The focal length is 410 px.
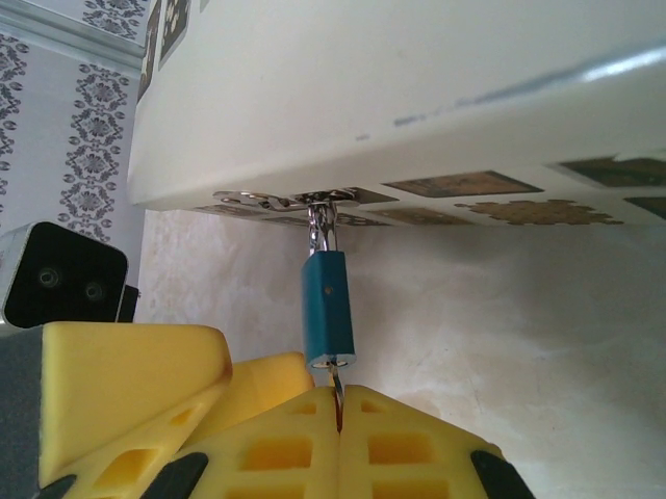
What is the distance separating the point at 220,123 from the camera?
87mm

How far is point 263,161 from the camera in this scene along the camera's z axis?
0.231 ft

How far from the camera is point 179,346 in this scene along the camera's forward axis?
0.093 m

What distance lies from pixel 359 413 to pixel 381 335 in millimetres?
84

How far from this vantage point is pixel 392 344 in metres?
0.154

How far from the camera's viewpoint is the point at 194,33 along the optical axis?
111 millimetres

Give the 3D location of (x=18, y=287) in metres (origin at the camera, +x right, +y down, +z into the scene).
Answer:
(-0.113, 0.012, 0.145)

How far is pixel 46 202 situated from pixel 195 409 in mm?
634

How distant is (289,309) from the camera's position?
0.723ft

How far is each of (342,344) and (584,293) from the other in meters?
0.065

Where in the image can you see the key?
(335, 377)

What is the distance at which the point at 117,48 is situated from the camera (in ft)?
2.099

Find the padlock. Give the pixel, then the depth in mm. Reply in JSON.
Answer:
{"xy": [328, 310], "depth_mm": 84}

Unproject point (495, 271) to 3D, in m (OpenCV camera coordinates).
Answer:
(0.049, 0.005, 0.123)

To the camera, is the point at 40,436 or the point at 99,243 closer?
the point at 40,436

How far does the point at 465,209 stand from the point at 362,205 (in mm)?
25

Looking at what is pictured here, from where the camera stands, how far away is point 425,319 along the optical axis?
0.143m

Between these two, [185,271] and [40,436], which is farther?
[185,271]

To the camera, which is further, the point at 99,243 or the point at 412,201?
the point at 99,243
